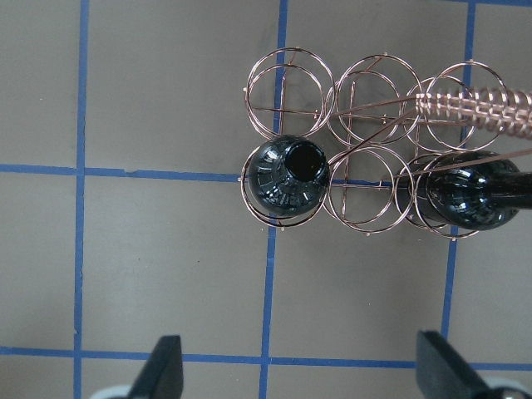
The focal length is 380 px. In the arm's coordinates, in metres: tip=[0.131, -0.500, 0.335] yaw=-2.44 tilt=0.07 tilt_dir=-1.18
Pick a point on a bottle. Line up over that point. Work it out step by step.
Bottle: at (288, 166)
Spot straight below the gripper: (272, 237)
Gap right in the picture ≈ 0.003 m
Gap up in the picture ≈ 0.076 m
Picture right, in the arm's axes = (cos(yaw), sin(yaw)) = (cos(-2.44), sin(-2.44)) = (-0.764, -0.645)
Picture up, in the arm's axes = (-sin(yaw), cos(yaw)) = (0.645, -0.764)
Move = gap right * picture right + gap up * picture up = 0.003 * (-0.764, -0.645) + 0.076 * (0.645, -0.764) = (0.047, -0.060) m
Goal = tip + move = (0.131, -0.500) + (0.047, -0.060) = (0.178, -0.560) m
Length of the move = sqrt(0.047^2 + (-0.060)^2) = 0.076 m
Lined up to begin with (within 0.02 m)? 0.076 >= 0.02, so no
